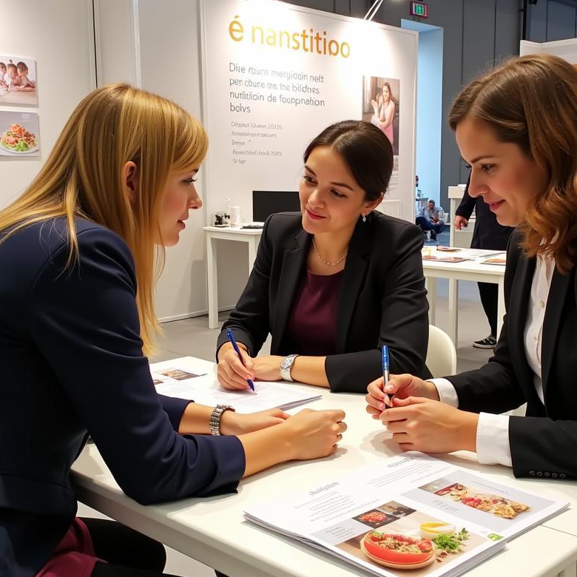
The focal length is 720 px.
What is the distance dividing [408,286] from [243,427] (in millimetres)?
784

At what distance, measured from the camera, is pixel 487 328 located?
6.26 m

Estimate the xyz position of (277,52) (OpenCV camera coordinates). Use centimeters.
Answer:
(-10, -228, 695)

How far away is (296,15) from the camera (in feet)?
23.1

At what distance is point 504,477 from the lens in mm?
1229

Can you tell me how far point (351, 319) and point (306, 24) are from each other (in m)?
5.78

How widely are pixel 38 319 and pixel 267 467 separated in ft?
1.58

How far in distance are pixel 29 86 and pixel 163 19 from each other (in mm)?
1306

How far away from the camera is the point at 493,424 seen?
126 cm

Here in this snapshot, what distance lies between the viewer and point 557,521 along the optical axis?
1.06 m

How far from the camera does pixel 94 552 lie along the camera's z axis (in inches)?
55.8

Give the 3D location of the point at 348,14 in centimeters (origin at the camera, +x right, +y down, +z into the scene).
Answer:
(78, -357, 930)

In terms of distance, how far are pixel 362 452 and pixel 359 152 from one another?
38.9 inches

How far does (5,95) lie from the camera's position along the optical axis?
17.3 ft

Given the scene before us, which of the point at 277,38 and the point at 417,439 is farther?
the point at 277,38

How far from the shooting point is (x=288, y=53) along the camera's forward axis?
705cm

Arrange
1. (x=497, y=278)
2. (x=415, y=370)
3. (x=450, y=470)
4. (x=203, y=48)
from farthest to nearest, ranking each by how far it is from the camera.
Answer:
(x=203, y=48) → (x=497, y=278) → (x=415, y=370) → (x=450, y=470)

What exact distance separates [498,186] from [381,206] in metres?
6.87

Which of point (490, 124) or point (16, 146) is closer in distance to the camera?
point (490, 124)

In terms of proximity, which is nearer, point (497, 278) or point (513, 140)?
point (513, 140)

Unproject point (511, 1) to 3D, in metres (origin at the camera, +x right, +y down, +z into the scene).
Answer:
(3.75, -4.84, 11.94)

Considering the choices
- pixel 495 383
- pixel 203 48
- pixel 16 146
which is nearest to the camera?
pixel 495 383

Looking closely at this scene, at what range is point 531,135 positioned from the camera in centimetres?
129
